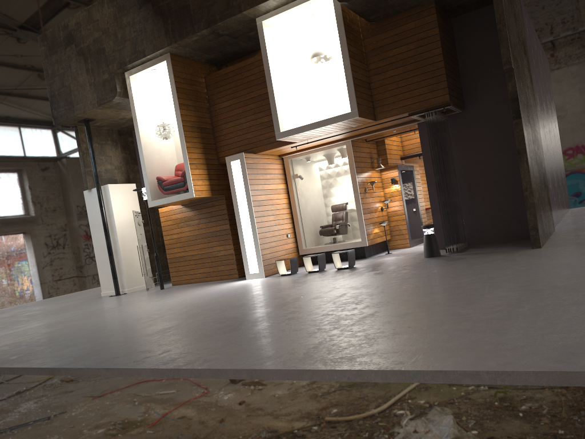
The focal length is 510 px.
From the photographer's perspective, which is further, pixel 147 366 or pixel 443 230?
pixel 443 230

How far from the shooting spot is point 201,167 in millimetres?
12667

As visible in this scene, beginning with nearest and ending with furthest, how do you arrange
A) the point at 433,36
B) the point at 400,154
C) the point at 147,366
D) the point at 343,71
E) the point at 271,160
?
the point at 147,366 < the point at 433,36 < the point at 343,71 < the point at 271,160 < the point at 400,154

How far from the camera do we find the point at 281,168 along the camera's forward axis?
13647mm

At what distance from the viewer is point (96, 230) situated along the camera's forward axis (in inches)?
594

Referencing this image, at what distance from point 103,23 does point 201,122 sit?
3.51 meters

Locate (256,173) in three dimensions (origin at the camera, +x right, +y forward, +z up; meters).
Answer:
(-0.90, 12.59, 1.77)

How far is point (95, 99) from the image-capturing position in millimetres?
13331

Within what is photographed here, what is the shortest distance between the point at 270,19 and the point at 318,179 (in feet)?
16.7

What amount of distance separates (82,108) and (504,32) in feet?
34.6

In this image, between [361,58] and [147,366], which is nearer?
[147,366]

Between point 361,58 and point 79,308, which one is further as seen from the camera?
point 79,308

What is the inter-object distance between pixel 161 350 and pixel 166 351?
0.33ft

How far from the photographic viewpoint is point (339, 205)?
566 inches

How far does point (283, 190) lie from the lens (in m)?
13.6

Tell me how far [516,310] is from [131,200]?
41.8 ft

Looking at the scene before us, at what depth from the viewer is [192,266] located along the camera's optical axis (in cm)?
1416

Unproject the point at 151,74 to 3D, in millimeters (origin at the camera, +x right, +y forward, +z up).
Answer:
(-3645, 13096, 4403)

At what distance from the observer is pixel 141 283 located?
1519cm

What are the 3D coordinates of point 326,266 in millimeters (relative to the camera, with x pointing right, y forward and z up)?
(854, 12718, -534)

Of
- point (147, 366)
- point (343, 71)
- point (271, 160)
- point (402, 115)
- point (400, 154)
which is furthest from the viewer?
point (400, 154)

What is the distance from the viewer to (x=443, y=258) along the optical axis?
999 cm

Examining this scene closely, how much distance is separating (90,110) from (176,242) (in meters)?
4.20
